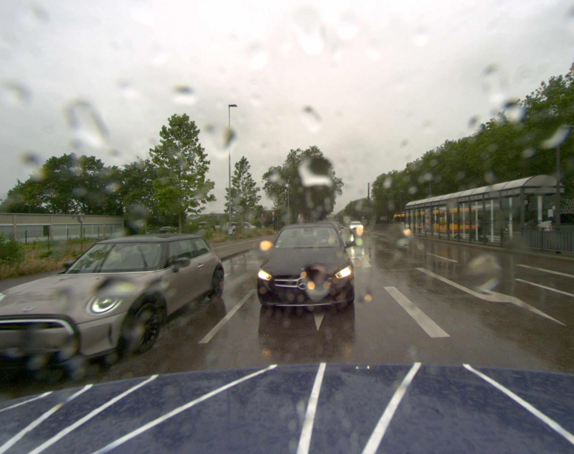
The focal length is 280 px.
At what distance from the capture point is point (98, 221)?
53.6 metres

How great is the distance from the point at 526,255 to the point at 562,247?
1.20 m

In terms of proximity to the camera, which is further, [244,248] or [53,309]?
[244,248]

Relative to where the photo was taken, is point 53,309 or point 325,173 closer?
point 53,309

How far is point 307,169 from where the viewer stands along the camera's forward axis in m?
58.1

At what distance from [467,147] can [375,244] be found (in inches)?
1565

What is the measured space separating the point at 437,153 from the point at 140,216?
6057cm

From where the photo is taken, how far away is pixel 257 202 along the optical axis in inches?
1248

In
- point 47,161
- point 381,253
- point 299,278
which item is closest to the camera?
point 299,278

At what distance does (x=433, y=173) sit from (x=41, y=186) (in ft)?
253

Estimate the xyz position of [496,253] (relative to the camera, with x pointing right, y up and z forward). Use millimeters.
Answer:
(9287, -1185, 11215)

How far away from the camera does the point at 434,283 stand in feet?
22.4

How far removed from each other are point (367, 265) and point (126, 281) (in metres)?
8.00

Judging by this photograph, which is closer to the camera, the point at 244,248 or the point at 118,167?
the point at 244,248

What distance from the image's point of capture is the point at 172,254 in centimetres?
536

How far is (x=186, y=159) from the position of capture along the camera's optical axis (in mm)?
19946

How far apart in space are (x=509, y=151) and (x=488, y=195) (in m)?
23.7

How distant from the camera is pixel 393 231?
103 ft

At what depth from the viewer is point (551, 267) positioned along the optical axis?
778 centimetres

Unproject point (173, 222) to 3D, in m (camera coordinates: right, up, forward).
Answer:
(-22.88, 1.06, 61.90)

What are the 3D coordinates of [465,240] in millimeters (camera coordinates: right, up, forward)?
(11839, -910, 17024)

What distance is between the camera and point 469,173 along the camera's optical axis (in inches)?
2237

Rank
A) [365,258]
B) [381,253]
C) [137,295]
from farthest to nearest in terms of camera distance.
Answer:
[381,253], [365,258], [137,295]
